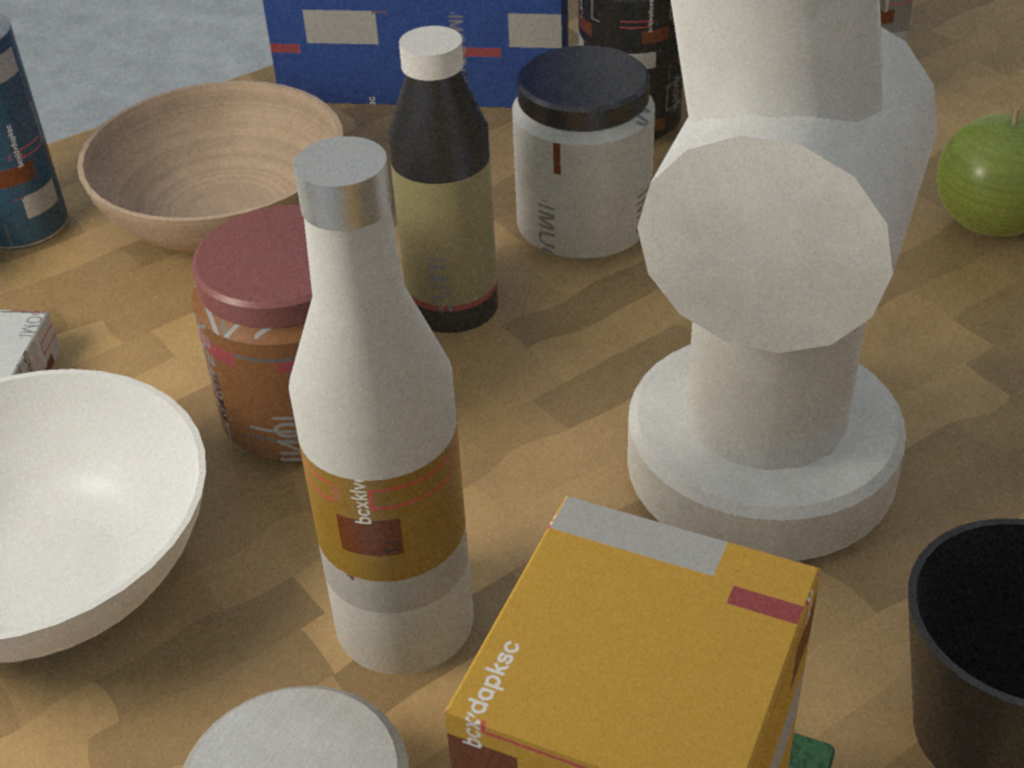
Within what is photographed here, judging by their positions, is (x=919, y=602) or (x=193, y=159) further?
(x=193, y=159)

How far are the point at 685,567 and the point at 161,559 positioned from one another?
0.941ft

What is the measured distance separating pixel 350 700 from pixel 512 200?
39.5 cm

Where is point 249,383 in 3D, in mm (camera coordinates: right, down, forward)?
(-121, 0, 630)

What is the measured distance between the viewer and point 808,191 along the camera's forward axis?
1.595 ft

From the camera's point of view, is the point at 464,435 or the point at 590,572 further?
the point at 464,435

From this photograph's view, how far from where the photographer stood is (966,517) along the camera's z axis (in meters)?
0.624

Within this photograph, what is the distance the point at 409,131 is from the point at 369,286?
0.228 meters

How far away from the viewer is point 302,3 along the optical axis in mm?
882

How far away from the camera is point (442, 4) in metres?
0.871

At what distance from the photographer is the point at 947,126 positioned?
2.879 ft

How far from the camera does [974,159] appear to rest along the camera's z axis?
2.458 feet

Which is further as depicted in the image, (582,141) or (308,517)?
(582,141)

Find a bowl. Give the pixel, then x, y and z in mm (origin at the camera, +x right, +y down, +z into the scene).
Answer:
(201, 157), at (-196, -143, 860)

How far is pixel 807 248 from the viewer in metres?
0.502

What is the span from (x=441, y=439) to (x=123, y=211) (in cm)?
33.4

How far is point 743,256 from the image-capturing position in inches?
20.26

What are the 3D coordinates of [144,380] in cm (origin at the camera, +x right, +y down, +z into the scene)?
(-19.3, -0.2, 71.9)
